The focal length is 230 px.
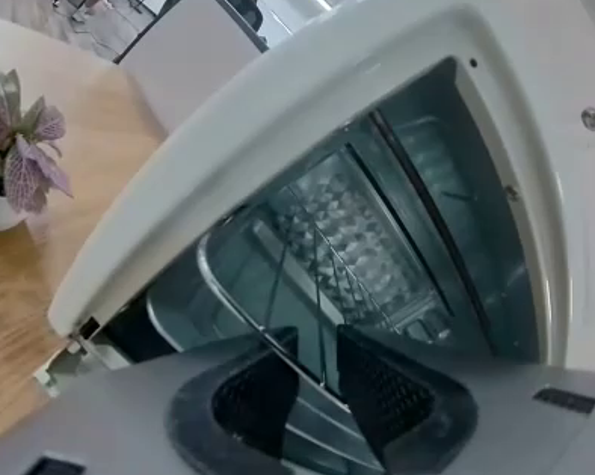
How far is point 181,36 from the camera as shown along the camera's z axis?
323 millimetres

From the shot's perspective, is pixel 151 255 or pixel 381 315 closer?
pixel 151 255

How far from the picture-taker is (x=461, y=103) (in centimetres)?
5.9

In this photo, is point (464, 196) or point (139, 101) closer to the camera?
point (464, 196)

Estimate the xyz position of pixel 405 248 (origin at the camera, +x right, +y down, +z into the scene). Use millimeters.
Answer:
(165, 18, 327)

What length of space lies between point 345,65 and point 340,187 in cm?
26.1

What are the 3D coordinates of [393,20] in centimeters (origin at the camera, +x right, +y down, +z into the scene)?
(2.3, -5.4, 3.9)

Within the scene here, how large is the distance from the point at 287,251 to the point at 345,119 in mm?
266

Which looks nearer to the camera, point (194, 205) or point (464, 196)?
point (194, 205)

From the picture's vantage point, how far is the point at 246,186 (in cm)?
6.4

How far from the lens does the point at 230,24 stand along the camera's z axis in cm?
31.3

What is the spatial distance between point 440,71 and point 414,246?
0.243 m

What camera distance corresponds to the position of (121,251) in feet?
0.221

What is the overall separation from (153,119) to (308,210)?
1.102 feet

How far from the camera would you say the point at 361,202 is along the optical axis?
1.006 feet

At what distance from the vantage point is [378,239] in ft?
1.060

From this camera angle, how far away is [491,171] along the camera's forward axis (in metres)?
0.068
